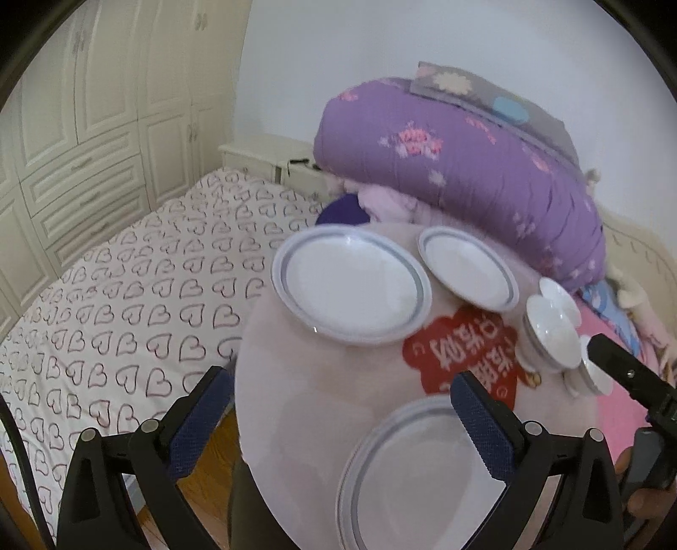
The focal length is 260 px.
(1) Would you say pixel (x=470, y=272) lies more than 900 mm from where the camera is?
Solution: nope
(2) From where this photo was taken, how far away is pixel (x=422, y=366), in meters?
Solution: 0.283 m
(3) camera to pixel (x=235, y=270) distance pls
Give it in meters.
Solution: 0.841 m
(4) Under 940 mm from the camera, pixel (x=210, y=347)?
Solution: yep
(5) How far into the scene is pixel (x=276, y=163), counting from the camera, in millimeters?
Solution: 1162 mm
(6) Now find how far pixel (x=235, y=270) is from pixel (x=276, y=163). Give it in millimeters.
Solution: 647 mm
